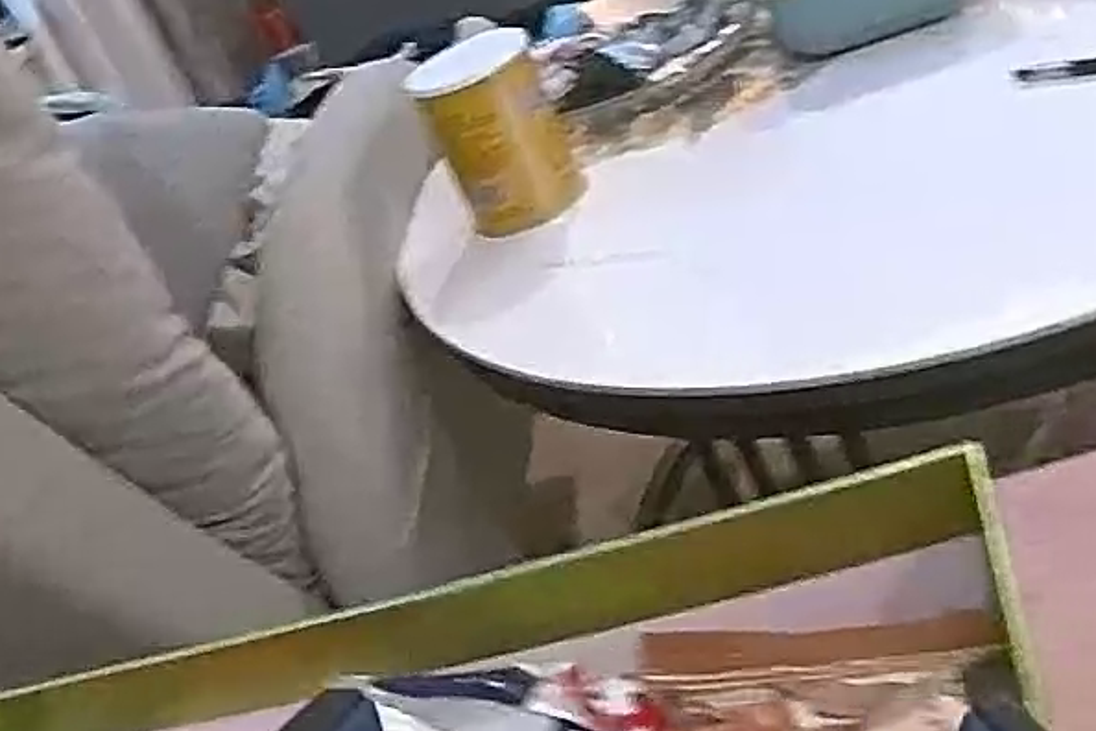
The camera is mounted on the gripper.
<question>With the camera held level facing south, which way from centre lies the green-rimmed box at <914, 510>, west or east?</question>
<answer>west</answer>
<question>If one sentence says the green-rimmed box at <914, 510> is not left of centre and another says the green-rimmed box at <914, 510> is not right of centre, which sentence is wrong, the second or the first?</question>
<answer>the second</answer>
